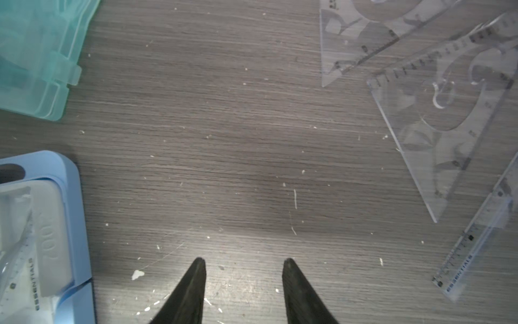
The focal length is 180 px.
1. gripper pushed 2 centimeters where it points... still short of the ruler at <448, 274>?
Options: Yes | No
Yes
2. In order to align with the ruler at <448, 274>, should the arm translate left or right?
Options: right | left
right
